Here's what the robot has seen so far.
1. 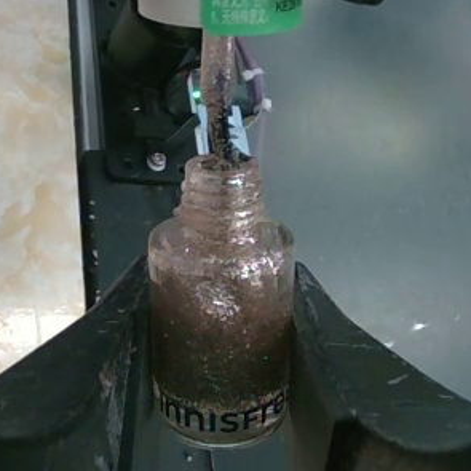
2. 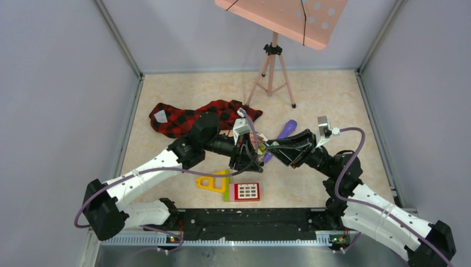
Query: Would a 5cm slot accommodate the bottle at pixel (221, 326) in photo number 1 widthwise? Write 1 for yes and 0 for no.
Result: 1
